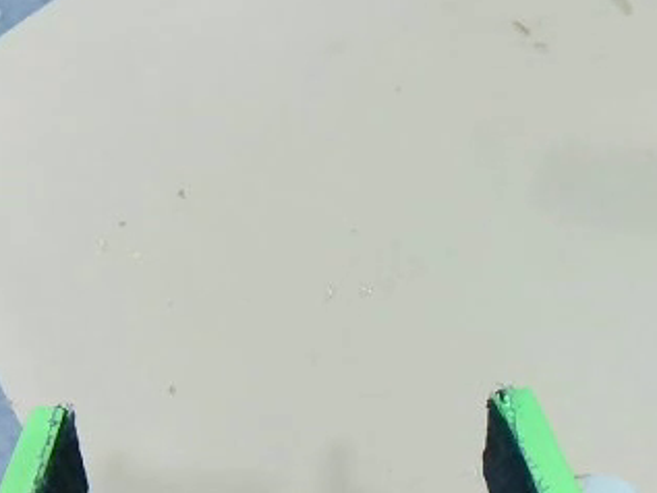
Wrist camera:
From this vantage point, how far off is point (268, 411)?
~34.1 cm
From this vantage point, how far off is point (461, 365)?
~33.5 cm
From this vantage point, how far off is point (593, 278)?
~33.5 cm
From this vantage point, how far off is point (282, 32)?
~38.0 cm
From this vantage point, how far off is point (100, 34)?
~39.4 cm
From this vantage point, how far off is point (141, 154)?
~37.5 cm
